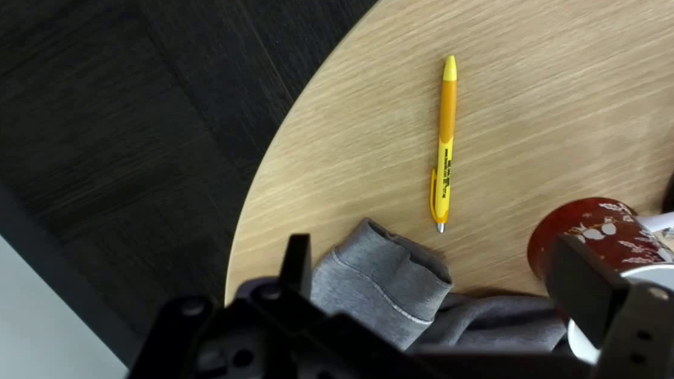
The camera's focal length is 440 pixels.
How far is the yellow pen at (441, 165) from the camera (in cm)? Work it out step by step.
True size ≈ 13.7 cm
Opposite edges: (437, 231), (449, 56)
Size in pixels = √((449 − 437)² + (231 − 56)²) = 175 px
Depth = focal length × true size ÷ size in pixels = 440 × 13.7 ÷ 175 = 34.4 cm
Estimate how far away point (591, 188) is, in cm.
34.3
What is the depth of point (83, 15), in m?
0.944
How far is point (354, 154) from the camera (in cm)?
33.9
